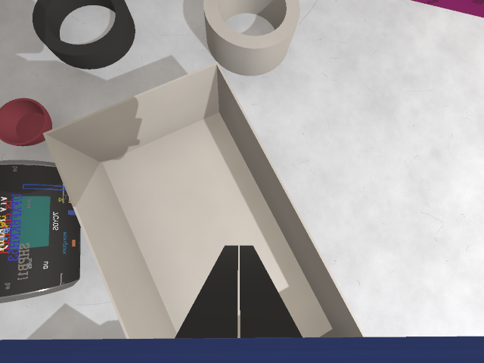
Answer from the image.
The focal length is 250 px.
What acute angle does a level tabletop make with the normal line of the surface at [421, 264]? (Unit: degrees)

90 degrees

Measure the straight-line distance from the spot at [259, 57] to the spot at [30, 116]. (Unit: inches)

10 inches

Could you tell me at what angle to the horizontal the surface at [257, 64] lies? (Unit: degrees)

90 degrees

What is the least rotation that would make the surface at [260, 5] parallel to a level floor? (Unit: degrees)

90 degrees

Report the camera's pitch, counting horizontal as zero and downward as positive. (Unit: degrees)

79 degrees

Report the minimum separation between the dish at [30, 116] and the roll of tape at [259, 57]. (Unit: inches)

8 inches

